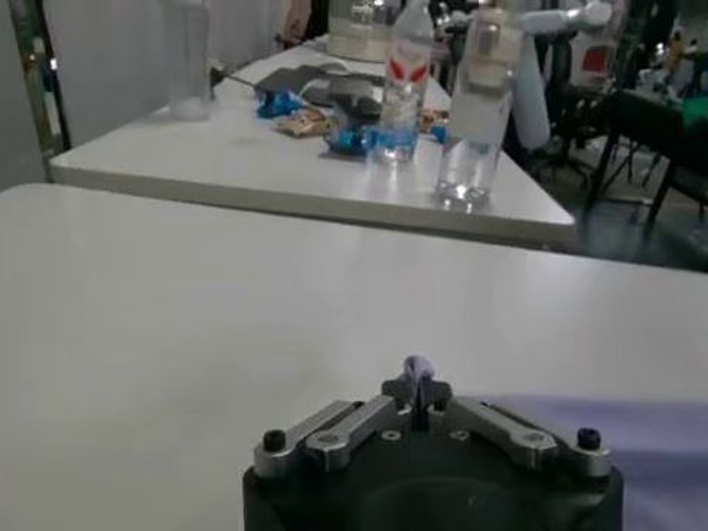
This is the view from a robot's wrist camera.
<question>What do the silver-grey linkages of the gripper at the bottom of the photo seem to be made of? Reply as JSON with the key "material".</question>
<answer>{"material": "metal"}</answer>
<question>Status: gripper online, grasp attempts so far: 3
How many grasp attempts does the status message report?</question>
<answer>3 grasp attempts</answer>
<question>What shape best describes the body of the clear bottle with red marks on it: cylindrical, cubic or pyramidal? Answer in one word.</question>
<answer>Cylindrical</answer>
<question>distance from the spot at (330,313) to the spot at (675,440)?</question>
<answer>About 0.218 m.</answer>
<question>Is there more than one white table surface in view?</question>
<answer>Yes, there are two white table surfaces in view.</answer>
